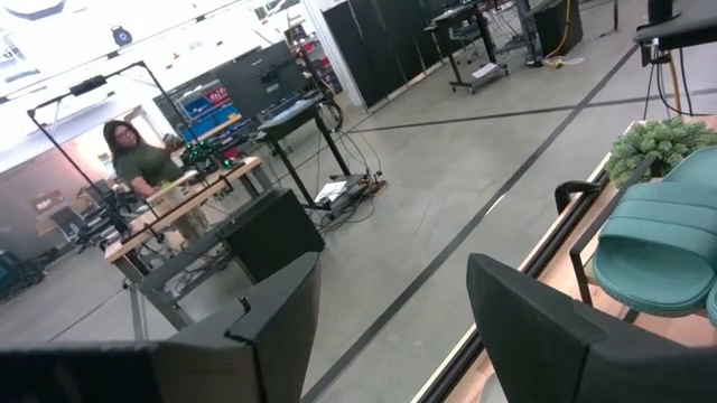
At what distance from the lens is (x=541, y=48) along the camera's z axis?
146.84 inches

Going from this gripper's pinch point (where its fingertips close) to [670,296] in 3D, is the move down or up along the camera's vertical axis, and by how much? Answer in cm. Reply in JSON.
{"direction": "down", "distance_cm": 5.7}

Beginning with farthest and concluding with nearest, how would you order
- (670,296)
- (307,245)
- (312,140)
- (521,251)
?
(312,140) → (307,245) → (521,251) → (670,296)

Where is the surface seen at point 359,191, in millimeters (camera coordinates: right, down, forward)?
(-23, -112, 3070)

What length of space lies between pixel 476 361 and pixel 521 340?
0.514 m

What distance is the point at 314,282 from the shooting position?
0.315 feet

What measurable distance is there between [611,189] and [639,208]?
1.185 feet

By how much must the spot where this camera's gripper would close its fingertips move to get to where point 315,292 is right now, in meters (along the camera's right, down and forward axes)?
(-0.022, 0.004, -0.013)

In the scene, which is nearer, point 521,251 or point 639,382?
point 639,382

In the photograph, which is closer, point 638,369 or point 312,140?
point 638,369

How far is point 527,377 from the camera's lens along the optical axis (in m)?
0.076

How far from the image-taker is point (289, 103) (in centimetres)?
270.7

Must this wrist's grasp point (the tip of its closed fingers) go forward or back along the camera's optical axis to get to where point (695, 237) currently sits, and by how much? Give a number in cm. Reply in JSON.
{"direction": "forward", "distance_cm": 19.5}

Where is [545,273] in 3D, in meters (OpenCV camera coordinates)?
(0.302, 0.113, 0.595)

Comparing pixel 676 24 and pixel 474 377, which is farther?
pixel 676 24

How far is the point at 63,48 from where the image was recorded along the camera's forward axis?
10.281 ft

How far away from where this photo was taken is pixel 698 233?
30.5cm

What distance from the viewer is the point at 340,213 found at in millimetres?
3059

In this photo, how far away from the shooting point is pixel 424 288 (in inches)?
75.68

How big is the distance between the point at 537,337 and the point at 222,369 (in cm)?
5.8

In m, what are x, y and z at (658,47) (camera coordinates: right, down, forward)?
(0.753, -0.401, 0.913)

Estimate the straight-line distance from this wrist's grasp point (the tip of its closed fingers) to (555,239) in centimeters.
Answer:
61.4

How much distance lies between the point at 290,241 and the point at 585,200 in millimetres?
2004

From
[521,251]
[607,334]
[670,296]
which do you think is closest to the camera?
[607,334]

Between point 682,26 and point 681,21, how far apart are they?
2.3 cm

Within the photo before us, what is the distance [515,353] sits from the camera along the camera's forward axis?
0.260ft
